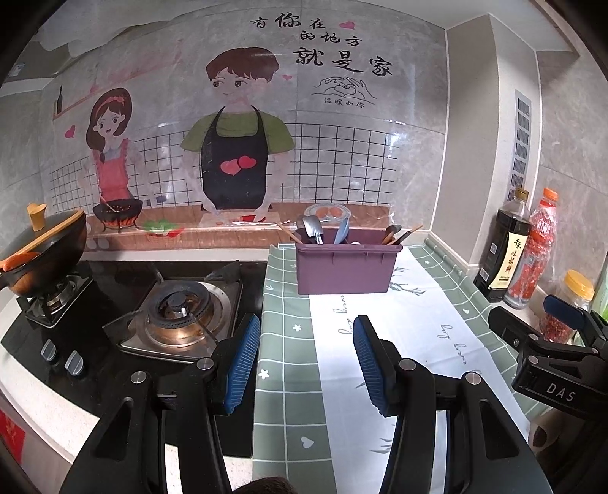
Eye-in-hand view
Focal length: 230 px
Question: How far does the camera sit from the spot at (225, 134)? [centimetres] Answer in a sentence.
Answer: The z-distance from the camera to the spot at (225, 134) is 46.5 centimeters.

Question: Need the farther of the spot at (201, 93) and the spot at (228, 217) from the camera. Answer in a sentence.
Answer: Seen from the camera, of the spot at (201, 93) and the spot at (228, 217) the further one is the spot at (228, 217).

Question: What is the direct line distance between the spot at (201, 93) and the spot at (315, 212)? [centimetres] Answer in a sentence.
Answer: Taking depth into account, the spot at (201, 93) and the spot at (315, 212) are 41.8 centimeters apart.

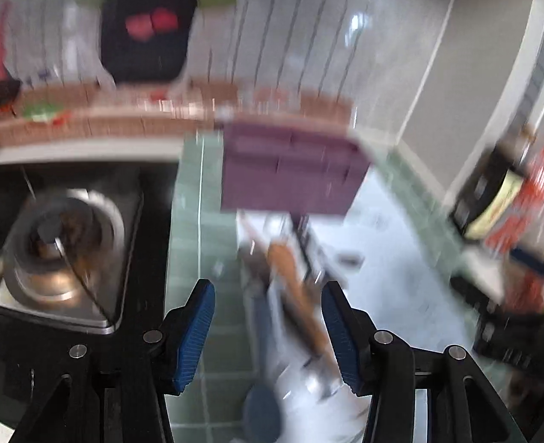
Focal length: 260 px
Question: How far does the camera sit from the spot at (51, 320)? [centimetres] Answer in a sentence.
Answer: The z-distance from the camera to the spot at (51, 320) is 18.2 centimeters.

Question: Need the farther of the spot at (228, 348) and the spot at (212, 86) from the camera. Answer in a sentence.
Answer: Seen from the camera, of the spot at (228, 348) and the spot at (212, 86) the further one is the spot at (212, 86).

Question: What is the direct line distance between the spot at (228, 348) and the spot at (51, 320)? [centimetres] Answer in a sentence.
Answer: Taking depth into account, the spot at (228, 348) and the spot at (51, 320) are 18.9 centimeters apart.

